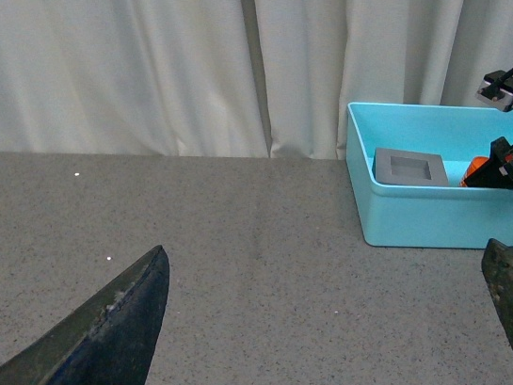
Question: how far left or right do the fingers have to go to be in line with the gray cube
Answer in millimeters. Roughly is fine. Return JSON. Positive means right.
Answer: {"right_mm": 139}

Question: Should the end effector go left or right so it's aligned with the box at pixel x=404, y=216? Return JSON.
Answer: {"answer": "right"}

